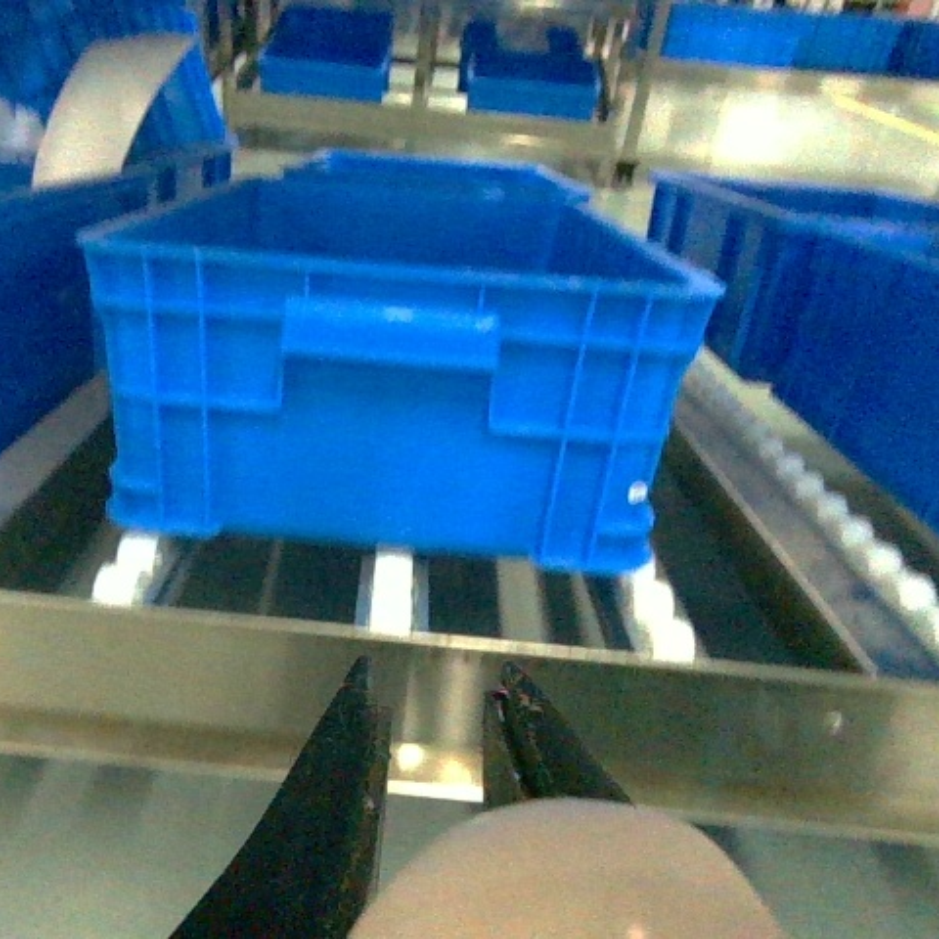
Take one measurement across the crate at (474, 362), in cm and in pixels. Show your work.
True span ~ 29.1 cm
Edges: (100, 329), (679, 381)
Span in the image = sqrt((679 - 100)**2 + (381 - 329)**2) = 581 px
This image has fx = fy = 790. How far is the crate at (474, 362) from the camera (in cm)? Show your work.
Distance = focal length * true span / span in the image = 790 * 29.1 / 581 = 39.6 cm
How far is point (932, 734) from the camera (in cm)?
36.9
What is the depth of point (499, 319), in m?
0.364
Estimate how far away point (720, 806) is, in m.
0.386
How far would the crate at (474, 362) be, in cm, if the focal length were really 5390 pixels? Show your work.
Distance = focal length * true span / span in the image = 5390 * 29.1 / 581 = 270.0 cm
